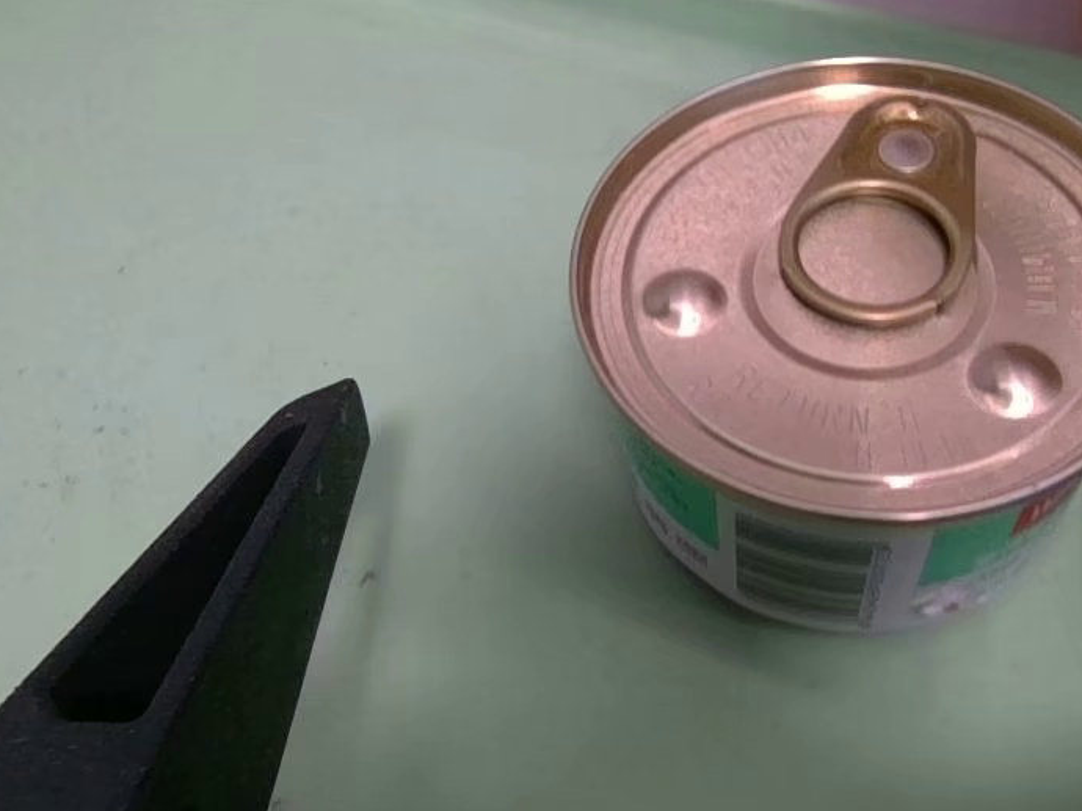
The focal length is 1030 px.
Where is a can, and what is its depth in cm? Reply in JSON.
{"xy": [883, 306], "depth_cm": 11.0}
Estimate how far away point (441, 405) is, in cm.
16.6
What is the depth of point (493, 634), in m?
0.144
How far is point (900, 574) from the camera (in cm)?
11.2
